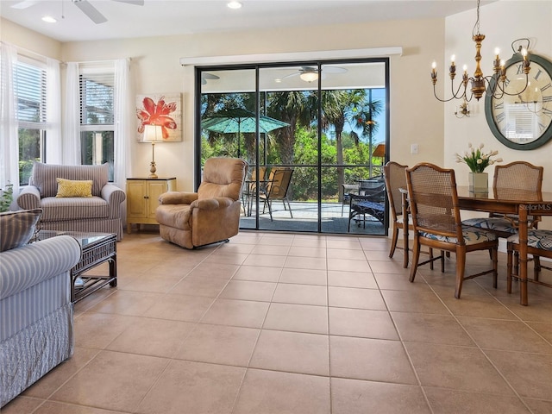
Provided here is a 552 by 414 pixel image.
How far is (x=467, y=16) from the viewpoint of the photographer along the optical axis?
13.8 feet

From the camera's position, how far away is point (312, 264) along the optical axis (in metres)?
3.43

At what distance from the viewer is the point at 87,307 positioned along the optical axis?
2.35 meters

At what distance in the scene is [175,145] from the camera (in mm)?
5172

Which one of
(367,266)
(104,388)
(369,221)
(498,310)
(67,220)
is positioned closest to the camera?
(104,388)

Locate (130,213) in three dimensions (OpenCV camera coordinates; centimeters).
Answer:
(-203, 9, 498)

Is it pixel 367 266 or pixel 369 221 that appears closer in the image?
pixel 367 266

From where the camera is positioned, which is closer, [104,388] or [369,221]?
[104,388]

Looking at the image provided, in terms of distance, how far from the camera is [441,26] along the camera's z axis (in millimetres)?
4422

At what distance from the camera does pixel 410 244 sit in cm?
430

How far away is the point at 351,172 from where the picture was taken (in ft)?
16.1

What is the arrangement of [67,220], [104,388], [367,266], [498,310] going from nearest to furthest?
[104,388] → [498,310] → [367,266] → [67,220]

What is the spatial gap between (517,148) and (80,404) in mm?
4406

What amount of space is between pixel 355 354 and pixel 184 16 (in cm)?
435

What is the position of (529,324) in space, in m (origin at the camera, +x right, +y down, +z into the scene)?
(1.49, 0.69, 2.10)

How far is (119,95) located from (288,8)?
267cm

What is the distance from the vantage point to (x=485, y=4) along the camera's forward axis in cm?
404

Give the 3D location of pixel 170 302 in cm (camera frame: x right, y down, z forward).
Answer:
(-72, 65, 243)

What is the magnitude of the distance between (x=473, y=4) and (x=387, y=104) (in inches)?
54.6

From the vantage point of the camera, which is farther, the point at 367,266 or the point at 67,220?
the point at 67,220

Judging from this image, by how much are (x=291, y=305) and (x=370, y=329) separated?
558 mm

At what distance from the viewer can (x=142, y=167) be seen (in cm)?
528

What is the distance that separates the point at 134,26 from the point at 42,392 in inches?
183
